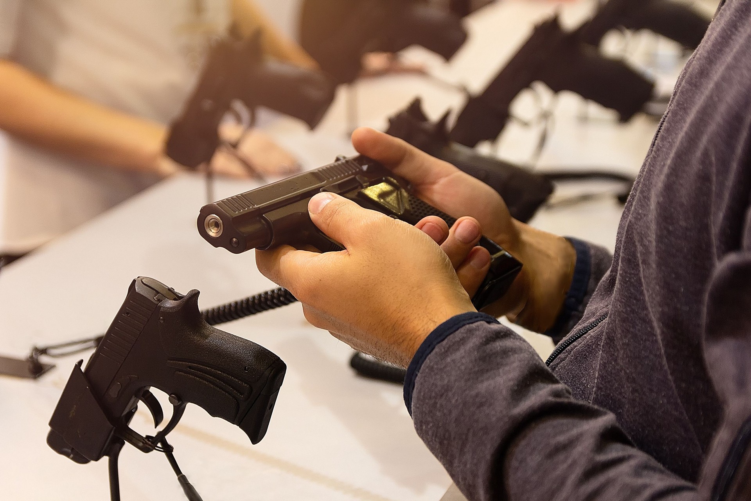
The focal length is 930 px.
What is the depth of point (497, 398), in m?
0.414
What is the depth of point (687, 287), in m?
0.399
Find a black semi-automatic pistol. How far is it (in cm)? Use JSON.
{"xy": [299, 230], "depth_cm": 51.3}
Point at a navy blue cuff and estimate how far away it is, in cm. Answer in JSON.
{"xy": [574, 287], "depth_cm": 60.8}
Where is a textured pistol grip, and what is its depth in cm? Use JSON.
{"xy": [219, 369], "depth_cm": 48.9}
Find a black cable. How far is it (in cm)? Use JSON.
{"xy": [248, 306], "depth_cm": 55.7}
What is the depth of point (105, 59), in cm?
90.6
